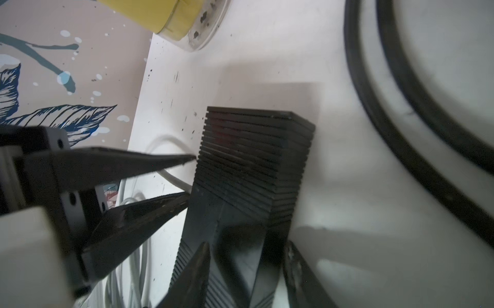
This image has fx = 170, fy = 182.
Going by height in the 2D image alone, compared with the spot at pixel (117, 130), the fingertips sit lower.
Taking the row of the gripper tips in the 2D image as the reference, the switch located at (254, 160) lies above it.
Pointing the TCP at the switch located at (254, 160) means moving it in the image up.
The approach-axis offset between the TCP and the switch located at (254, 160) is 14mm.
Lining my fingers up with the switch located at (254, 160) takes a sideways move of 5mm right.
